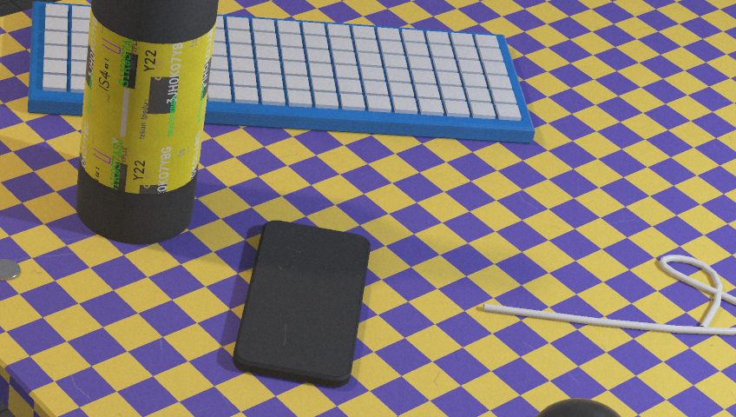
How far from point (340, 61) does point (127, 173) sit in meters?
0.266

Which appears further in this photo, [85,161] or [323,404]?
[85,161]

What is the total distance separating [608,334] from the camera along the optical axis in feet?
4.054

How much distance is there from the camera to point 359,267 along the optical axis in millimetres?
1240

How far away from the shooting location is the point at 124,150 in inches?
47.07

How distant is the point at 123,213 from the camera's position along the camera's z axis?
1223 millimetres

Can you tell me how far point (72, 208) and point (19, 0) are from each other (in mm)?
1471

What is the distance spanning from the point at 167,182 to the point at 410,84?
259mm

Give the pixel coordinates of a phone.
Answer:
[303,304]

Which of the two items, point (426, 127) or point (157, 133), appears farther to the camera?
point (426, 127)

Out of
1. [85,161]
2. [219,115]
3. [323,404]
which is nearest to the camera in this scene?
[323,404]

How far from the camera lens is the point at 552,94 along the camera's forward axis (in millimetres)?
1461

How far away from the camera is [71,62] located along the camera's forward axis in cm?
136.5

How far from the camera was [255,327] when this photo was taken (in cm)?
117.6

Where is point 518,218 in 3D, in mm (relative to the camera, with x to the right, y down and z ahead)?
(102, 7, 1324)

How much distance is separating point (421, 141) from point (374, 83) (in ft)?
0.188

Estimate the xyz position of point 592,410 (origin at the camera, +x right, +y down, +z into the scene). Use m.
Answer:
(0.123, 0.111, 1.071)

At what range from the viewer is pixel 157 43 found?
1.150 m
